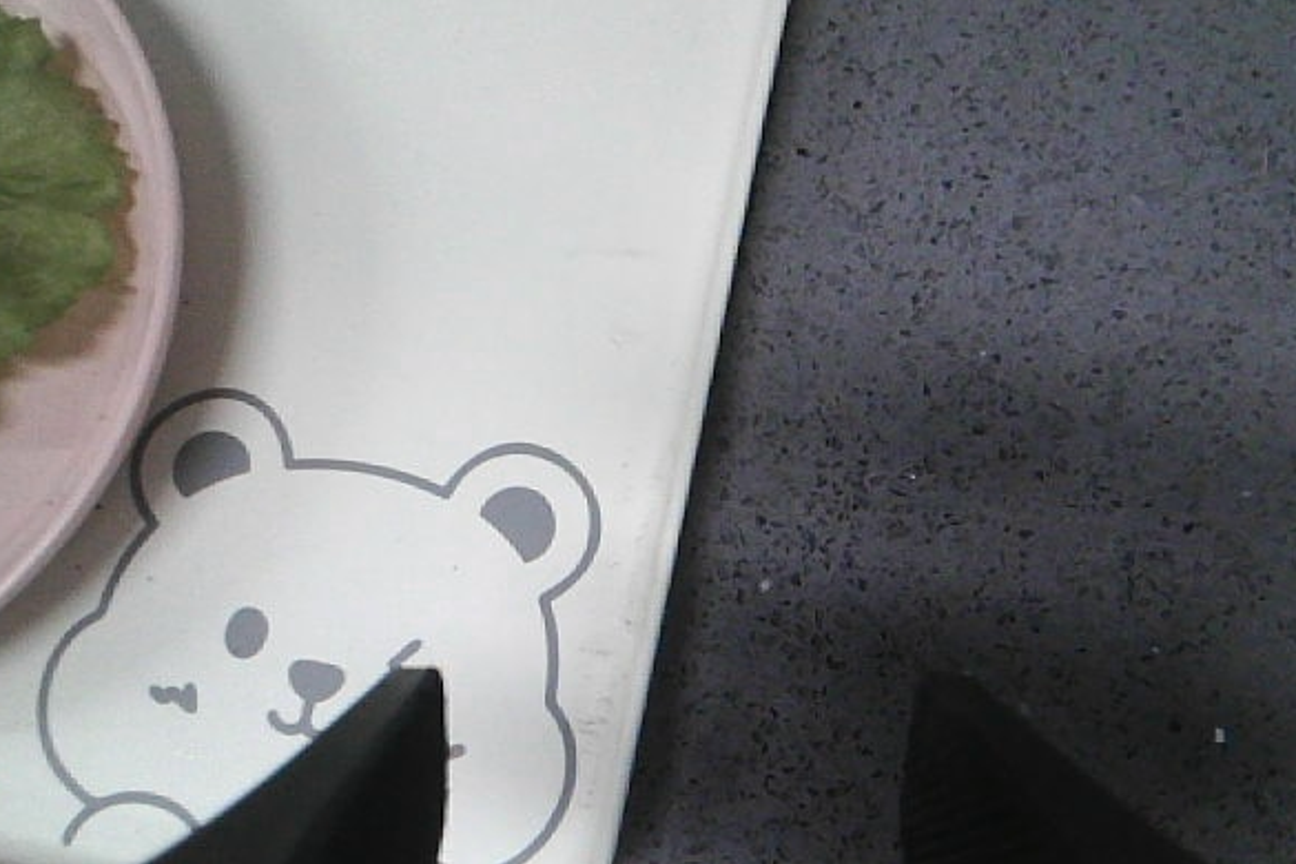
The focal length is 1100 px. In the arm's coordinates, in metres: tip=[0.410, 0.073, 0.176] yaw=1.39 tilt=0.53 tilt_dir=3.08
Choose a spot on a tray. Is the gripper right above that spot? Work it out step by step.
Tray: at (466, 196)
Spot straight below the gripper: (706, 702)
Error right in the picture: about -0.056 m
Error up in the picture: about 0.112 m
Picture right, in the arm's axes = (cos(yaw), sin(yaw)) = (cos(1.39), sin(1.39)) = (0.180, 0.984)
Picture up, in the arm's axes = (-sin(yaw), cos(yaw)) = (-0.984, 0.180)
Move = error right * picture right + error up * picture up = -0.056 * (0.180, 0.984) + 0.112 * (-0.984, 0.180) = (-0.120, -0.035) m
Goal = tip + move = (0.410, 0.073) + (-0.120, -0.035) = (0.290, 0.038) m
Length of the move = sqrt((-0.120)^2 + (-0.035)^2) = 0.125 m
Lined up (within 0.02 m)? 0.125 >= 0.02, so no
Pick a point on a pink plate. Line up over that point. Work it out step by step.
Pink plate: at (60, 410)
Spot straight below the gripper: (706, 702)
Error right in the picture: about -0.127 m
Error up in the picture: about 0.056 m
Picture right, in the arm's axes = (cos(yaw), sin(yaw)) = (cos(1.39), sin(1.39)) = (0.180, 0.984)
Picture up, in the arm's axes = (-sin(yaw), cos(yaw)) = (-0.984, 0.180)
Move = error right * picture right + error up * picture up = -0.127 * (0.180, 0.984) + 0.056 * (-0.984, 0.180) = (-0.078, -0.115) m
Goal = tip + move = (0.410, 0.073) + (-0.078, -0.115) = (0.332, -0.042) m
Length of the move = sqrt((-0.078)^2 + (-0.115)^2) = 0.139 m
Already lined up (within 0.02 m)? 0.139 >= 0.02, so no
